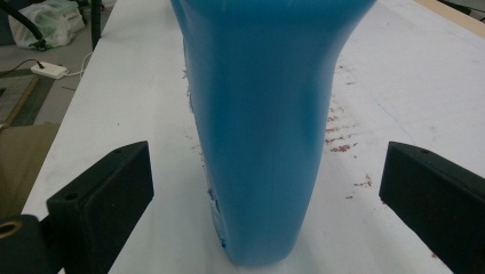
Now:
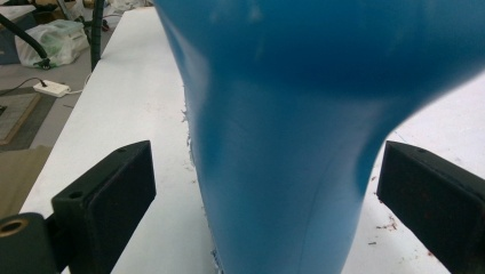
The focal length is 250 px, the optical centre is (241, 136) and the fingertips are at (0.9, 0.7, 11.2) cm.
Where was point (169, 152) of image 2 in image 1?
[170, 122]
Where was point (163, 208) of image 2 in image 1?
[165, 169]
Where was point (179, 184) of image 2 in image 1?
[179, 150]
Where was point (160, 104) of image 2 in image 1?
[161, 79]
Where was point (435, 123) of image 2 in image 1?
[416, 97]
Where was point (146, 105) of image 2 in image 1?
[147, 81]
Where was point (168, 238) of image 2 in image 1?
[171, 194]
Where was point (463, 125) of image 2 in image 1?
[442, 97]
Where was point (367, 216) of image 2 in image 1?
[346, 175]
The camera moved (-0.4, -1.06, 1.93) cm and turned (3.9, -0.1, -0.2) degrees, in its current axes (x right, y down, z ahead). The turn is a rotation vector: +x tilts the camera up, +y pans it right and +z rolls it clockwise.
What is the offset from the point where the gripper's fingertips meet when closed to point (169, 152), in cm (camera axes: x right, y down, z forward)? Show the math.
Match in image 1: (170, 122)
Lens distortion: small
Corrected for the turn = (170, 122) rotated by (-3.9, 0.1, 0.2) degrees = (171, 139)
Parallax in y = 139 − 152 = -13 px
Pixels from centre = 139 − 136 = 3 px
Depth = (focal length × move down − pixels from centre × move ahead) / parallax = (250 × (-1.06) − 3 × 1.93) / (-13) = (-265 − 5.79) / (-13) = -270.79 / (-13) = 20.8 cm
Right of the camera = (x − centre x) × depth / focal length = (169 − 241) × 20.8 / 250 = -6.0 cm
Down from the camera = (y − centre y) × depth / focal length = (152 − 136) × 20.8 / 250 = 1.3 cm
Offset = (right, down, depth) − fingertips = (-6.0, 1.3, 20.8) − (0.9, 0.7, 11.2) = (-6.9, 0.6, 9.6) cm
Between the fingers? no
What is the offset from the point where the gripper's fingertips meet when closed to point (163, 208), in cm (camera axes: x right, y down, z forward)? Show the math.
Match in image 1: (165, 169)
Lens distortion: small
Corrected for the turn = (165, 169) rotated by (-3.9, 0.1, 0.2) degrees = (164, 186)
Parallax in y = 186 − 208 = -22 px
Pixels from centre = 186 − 136 = 50 px
Depth = (focal length × move down − pixels from centre × move ahead) / parallax = (250 × (-1.06) − 50 × 1.93) / (-22) = (-265 − 96.5) / (-22) = -361.5 / (-22) = 16.4 cm
Right of the camera = (x − centre x) × depth / focal length = (163 − 241) × 16.4 / 250 = -5.1 cm
Down from the camera = (y − centre y) × depth / focal length = (208 − 136) × 16.4 / 250 = 4.7 cm
Offset = (right, down, depth) − fingertips = (-5.1, 4.7, 16.4) − (0.9, 0.7, 11.2) = (-6.0, 4.0, 5.2) cm
Between the fingers? no
